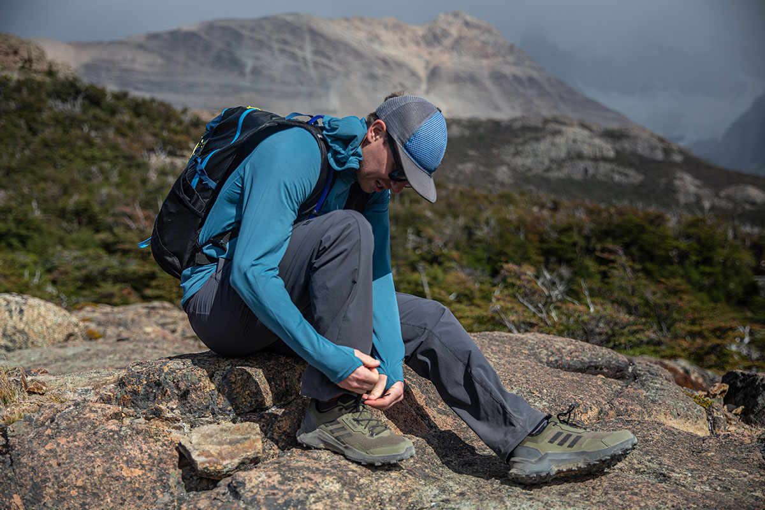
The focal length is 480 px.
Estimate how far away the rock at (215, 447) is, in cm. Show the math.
Edges: (179, 449), (262, 439)
Actual size ≈ 30.5 cm
Apparent size = √((262 − 179)² + (449 − 439)²) = 84 px
Depth = focal length × actual size / apparent size = 480 × 30.5 / 84 = 174.3 cm
